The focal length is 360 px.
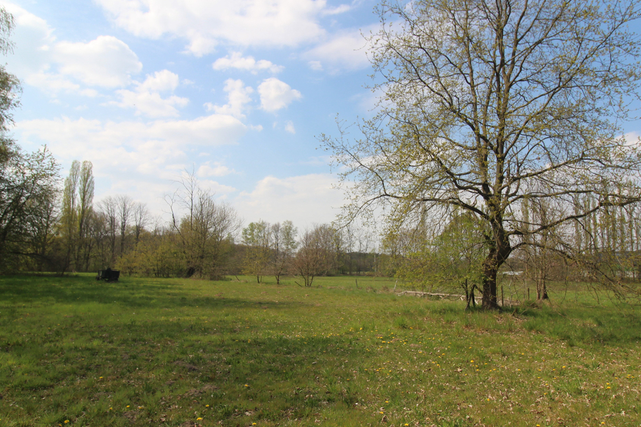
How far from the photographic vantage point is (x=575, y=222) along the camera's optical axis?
11.7 m

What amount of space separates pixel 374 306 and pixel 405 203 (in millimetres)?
9015

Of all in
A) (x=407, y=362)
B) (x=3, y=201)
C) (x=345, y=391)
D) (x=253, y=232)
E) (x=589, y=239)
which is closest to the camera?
(x=345, y=391)

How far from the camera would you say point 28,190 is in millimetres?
27644

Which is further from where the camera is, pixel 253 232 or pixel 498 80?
pixel 253 232

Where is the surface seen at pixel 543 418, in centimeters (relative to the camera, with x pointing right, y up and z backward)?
(372, -342, -551)

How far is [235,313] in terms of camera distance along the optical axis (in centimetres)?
1646

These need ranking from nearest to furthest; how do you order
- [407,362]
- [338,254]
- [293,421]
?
1. [293,421]
2. [407,362]
3. [338,254]

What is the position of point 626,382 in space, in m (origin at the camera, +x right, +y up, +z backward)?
(6.29, -3.48, -6.71)

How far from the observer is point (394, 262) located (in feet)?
46.9

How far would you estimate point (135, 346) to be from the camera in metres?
10.1

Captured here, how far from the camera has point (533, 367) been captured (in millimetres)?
7865

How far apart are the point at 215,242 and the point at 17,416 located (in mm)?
44599

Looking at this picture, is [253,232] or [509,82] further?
[253,232]

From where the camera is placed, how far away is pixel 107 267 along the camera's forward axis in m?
58.4

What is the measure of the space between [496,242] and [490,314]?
2.80m

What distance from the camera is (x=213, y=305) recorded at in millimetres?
19269

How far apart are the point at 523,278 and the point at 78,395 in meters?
13.0

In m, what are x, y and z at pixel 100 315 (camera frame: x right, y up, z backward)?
(-8.18, -3.90, -13.96)

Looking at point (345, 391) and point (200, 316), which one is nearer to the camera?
point (345, 391)

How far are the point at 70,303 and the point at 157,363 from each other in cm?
1027

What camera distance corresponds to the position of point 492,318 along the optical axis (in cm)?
1230

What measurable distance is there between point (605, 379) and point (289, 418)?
656 cm
